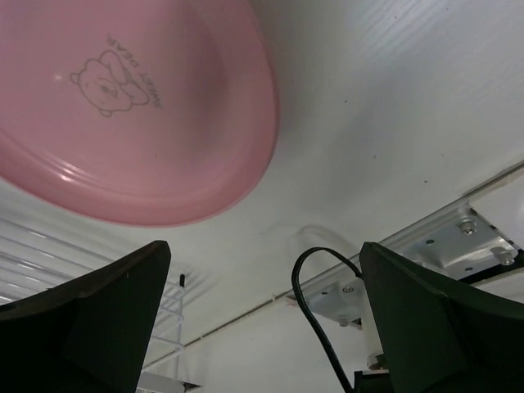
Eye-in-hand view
[request] Find which of the pink plate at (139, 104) and the dish rack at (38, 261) is closer to the robot's fingertips.
[reply] the pink plate
